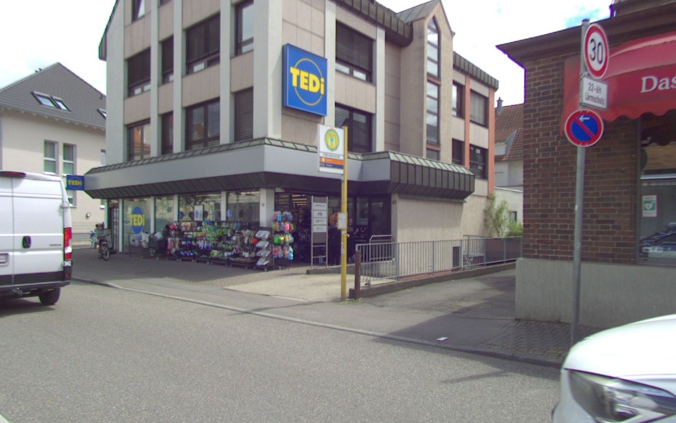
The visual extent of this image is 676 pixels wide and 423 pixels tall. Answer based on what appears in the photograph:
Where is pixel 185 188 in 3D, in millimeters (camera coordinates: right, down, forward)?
(-5560, -807, 16596)

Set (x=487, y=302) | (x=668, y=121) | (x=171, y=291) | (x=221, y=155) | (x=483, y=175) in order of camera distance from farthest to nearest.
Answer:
(x=483, y=175) → (x=221, y=155) → (x=171, y=291) → (x=487, y=302) → (x=668, y=121)

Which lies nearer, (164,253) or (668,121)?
(668,121)

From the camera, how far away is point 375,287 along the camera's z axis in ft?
33.7

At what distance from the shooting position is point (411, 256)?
58.6ft

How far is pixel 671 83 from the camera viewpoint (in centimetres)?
526

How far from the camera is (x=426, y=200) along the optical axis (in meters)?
18.6

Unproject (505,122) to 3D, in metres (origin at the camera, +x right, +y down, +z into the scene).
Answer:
(15.71, -8.11, 44.03)

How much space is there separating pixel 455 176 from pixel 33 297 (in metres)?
16.4

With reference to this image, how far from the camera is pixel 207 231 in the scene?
16.2 metres

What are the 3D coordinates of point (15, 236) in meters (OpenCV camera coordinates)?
(-5.32, 0.39, 7.44)

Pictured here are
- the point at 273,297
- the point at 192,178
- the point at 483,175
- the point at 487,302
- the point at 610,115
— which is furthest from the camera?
the point at 483,175

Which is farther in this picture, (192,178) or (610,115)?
(192,178)

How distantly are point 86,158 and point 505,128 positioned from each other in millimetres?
35287

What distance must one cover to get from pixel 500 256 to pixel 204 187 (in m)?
10.4

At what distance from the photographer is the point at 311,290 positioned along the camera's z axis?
1078 cm

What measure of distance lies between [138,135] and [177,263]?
10.1 metres

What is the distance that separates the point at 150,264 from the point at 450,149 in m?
14.7

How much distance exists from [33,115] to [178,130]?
1582 cm

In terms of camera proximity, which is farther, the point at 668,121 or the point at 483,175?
the point at 483,175

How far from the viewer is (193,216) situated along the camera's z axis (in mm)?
18190

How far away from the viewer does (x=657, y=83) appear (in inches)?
211

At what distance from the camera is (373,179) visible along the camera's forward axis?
16.6m
